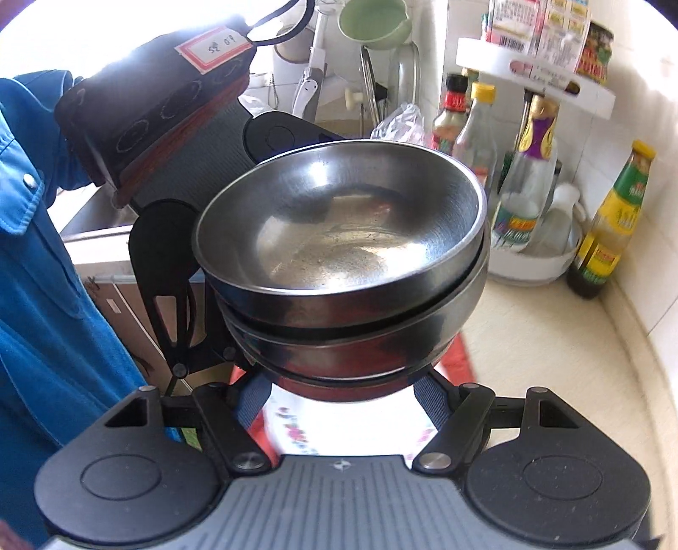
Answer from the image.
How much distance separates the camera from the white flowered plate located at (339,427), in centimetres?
Approximately 28.5 centimetres.
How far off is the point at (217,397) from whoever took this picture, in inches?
Approximately 3.3 inches.
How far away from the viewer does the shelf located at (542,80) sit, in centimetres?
Approximately 23.9 centimetres.
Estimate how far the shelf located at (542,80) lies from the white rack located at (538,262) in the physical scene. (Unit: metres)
Approximately 0.248 metres.
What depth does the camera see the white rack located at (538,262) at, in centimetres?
Approximately 38.2 centimetres.
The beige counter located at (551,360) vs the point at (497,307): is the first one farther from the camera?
Nope.
